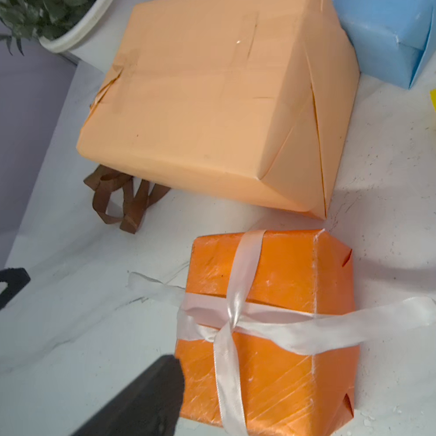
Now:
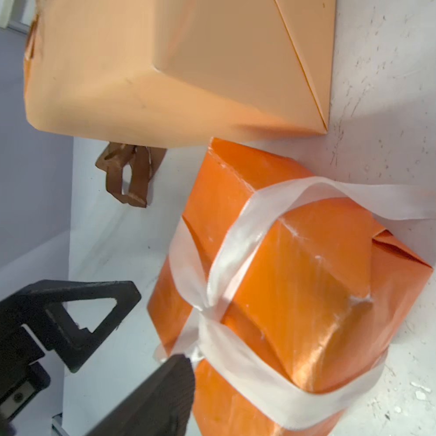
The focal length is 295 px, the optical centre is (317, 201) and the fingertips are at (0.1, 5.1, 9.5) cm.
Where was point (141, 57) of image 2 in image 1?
[247, 168]
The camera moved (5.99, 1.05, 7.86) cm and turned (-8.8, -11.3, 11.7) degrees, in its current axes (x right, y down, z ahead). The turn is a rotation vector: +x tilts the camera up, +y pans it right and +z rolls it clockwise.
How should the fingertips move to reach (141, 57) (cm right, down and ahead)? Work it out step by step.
In image 1: (247, 168)
Lens distortion: small
Without the rotation = (247, 168) rotated by (8.8, 11.3, -11.7) degrees = (295, 132)
Shift in x = 295 - 141 = 154 px
Pixels from centre = 295 - 317 = -22 px
Depth = (focal length * move right - pixels from centre * move ahead) / shift = (295 * 5.99 - (-22) * 7.86) / 154 = (1767.05 - (-172.92)) / 154 = 1939.97 / 154 = 12.6 cm
Right of the camera: about -7.5 cm
Down from the camera: about -5.7 cm
Offset = (right, down, depth) - fingertips = (-7.5, -5.7, 12.6) - (0.1, 5.1, 9.5) = (-7.6, -10.8, 3.1) cm
Between the fingers? no
